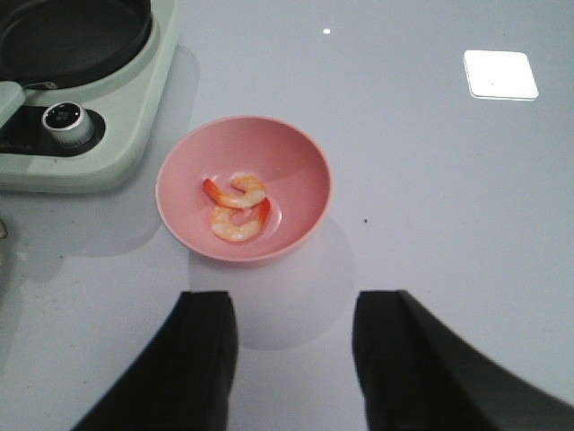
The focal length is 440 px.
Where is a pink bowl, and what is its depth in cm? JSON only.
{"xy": [264, 147], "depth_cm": 38.3}
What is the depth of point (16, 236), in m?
0.379
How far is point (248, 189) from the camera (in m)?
0.381
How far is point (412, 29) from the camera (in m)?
0.531
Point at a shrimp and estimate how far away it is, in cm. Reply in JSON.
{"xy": [228, 231], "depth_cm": 36.7}
